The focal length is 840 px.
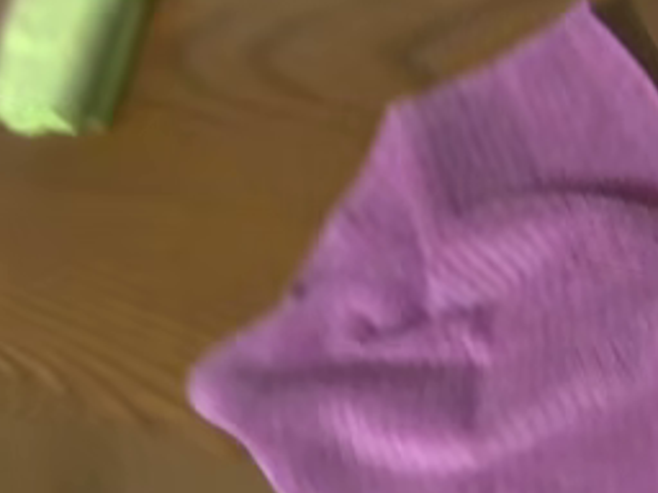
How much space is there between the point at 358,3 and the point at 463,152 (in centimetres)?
13.5

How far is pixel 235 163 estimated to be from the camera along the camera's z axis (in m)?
0.54

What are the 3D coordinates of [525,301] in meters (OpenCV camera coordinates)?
(0.095, 0.027, 0.396)

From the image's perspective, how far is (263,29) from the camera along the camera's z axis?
564 mm

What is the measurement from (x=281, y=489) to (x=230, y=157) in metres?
0.22

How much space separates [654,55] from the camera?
393mm

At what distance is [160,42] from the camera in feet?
2.06

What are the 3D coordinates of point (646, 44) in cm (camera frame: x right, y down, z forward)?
(15.3, -9.7, 39.6)

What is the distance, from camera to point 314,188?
49.9 cm

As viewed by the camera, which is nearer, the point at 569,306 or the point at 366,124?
the point at 569,306

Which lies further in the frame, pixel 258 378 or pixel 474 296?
pixel 258 378

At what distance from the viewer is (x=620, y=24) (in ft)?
1.34

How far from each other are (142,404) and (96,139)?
0.21 meters

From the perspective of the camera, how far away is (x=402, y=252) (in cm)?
44.8

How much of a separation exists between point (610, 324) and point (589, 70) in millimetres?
130

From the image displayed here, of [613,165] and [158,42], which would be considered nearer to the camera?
[613,165]

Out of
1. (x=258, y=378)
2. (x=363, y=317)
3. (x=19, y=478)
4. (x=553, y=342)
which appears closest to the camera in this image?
(x=553, y=342)

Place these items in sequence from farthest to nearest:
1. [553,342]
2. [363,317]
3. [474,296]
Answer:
[363,317] → [474,296] → [553,342]

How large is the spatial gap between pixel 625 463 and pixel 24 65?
0.52m

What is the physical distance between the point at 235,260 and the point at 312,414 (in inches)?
4.62

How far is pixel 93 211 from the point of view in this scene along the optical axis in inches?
24.38

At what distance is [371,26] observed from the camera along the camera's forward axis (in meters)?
0.51

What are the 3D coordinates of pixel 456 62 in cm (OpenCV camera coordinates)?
(7.1, -10.0, 46.1)
